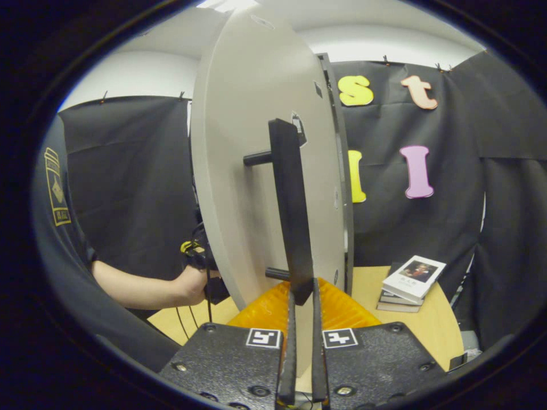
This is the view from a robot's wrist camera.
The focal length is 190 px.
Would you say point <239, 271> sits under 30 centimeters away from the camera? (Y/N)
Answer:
Y
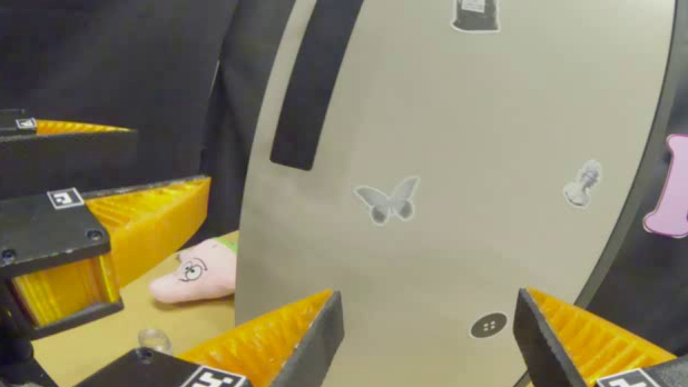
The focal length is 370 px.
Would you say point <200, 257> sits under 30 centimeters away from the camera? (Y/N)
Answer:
N
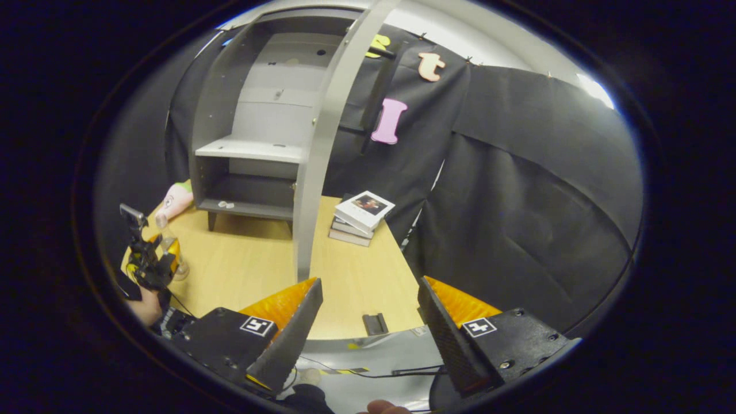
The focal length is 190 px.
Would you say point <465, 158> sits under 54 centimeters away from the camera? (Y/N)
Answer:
N
